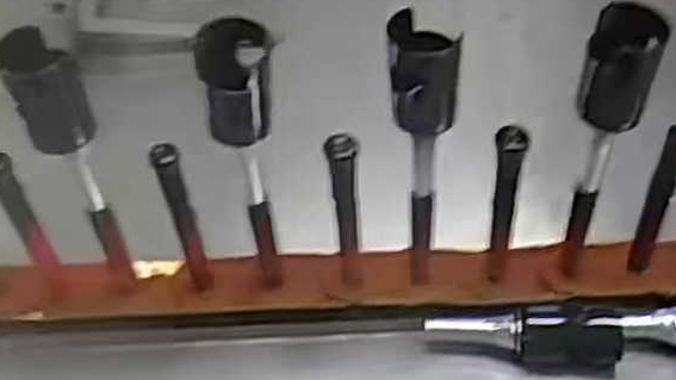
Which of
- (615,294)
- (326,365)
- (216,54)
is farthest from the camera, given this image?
(326,365)

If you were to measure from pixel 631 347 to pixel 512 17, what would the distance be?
0.613 m

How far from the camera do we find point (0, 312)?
26.20 inches

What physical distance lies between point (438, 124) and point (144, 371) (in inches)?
13.79

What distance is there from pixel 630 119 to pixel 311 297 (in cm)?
25.9

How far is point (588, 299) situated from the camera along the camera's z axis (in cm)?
65.8

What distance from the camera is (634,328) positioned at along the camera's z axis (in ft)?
2.025

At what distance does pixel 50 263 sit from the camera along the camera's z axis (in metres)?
0.650

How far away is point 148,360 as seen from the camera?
0.727m

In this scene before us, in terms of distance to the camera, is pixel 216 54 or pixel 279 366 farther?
pixel 279 366

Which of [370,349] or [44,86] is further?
[370,349]

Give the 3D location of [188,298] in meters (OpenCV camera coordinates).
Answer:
(-0.108, 0.079, 0.671)

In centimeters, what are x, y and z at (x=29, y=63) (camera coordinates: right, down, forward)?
(-16.9, -7.0, 50.5)

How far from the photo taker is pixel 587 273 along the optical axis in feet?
2.133

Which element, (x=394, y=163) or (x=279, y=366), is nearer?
(x=279, y=366)

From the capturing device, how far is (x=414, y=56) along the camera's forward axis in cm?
49.0

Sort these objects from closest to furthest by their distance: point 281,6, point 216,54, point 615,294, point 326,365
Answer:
point 216,54, point 615,294, point 326,365, point 281,6

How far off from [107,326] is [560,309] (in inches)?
13.26

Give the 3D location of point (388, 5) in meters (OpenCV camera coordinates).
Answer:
(0.063, -0.234, 1.145)

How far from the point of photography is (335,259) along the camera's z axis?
643 millimetres

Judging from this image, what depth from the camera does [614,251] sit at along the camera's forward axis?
0.656 meters

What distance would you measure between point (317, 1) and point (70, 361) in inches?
23.93

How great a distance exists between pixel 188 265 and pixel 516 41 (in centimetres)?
64.2
